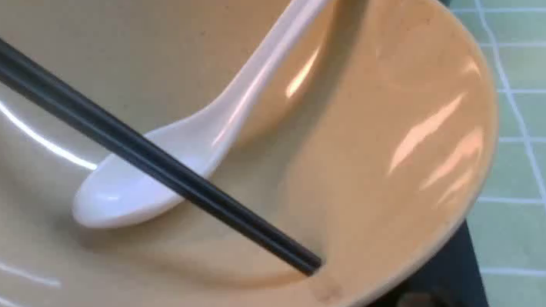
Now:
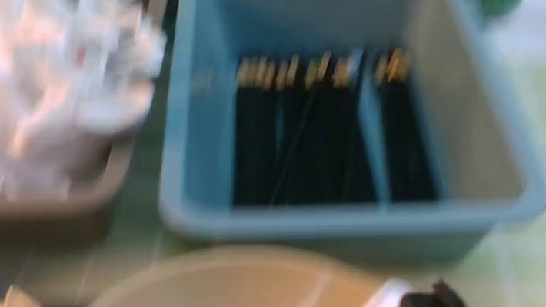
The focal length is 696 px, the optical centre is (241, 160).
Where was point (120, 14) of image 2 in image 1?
out of view
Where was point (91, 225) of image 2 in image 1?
out of view
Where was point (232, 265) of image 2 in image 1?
out of view
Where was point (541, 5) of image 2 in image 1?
out of view
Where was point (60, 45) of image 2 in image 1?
out of view
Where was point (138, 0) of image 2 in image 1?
out of view
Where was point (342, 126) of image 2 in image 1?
out of view
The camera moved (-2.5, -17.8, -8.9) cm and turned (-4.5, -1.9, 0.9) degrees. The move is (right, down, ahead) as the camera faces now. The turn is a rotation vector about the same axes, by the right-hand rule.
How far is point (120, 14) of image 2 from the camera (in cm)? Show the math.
Same point in image 1: out of view, so can't triangulate
Depth by eye ~ 52.3 cm
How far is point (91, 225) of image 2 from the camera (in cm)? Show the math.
Same point in image 1: out of view, so can't triangulate
Depth by eye ~ 44.7 cm
